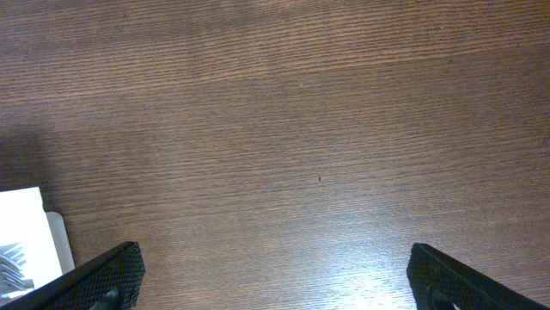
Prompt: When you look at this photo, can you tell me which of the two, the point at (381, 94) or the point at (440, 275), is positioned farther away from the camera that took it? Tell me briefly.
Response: I'd go with the point at (381, 94).

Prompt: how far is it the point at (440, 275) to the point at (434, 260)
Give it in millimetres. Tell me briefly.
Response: 4 mm or so.

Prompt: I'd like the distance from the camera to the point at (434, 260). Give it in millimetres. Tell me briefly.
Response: Maybe 80 mm.

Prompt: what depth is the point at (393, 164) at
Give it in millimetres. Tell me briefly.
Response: Estimated at 227 mm.

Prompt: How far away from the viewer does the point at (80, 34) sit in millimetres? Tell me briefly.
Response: 210 mm, roughly.

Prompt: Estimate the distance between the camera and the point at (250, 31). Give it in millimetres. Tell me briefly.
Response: The point at (250, 31) sits about 214 mm away.

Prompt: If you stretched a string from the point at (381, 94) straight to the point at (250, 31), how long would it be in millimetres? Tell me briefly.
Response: They're about 114 mm apart.

